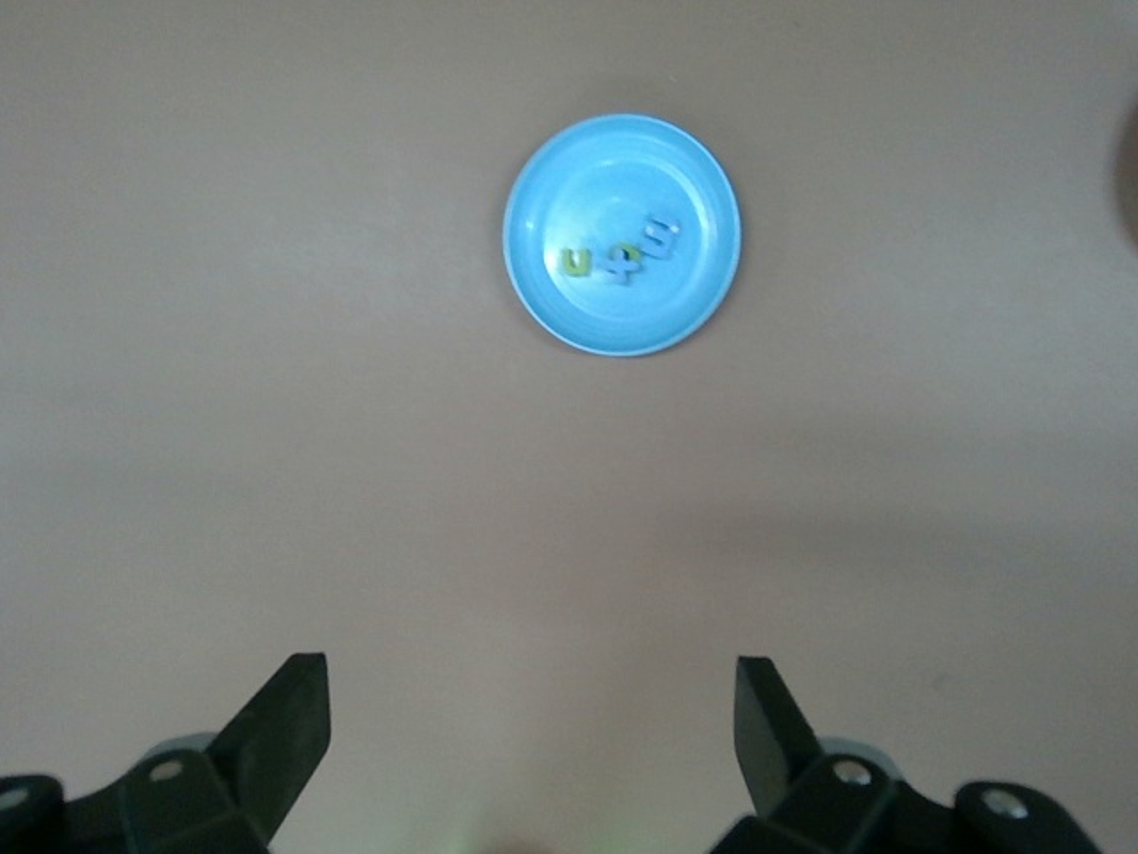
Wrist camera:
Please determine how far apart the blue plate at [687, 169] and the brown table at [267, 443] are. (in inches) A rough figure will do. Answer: 18 inches
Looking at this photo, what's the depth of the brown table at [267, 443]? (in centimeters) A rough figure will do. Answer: 66 centimeters
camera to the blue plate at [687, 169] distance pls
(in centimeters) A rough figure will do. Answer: 58 centimeters
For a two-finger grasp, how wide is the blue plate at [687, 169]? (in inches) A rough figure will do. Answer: 8 inches
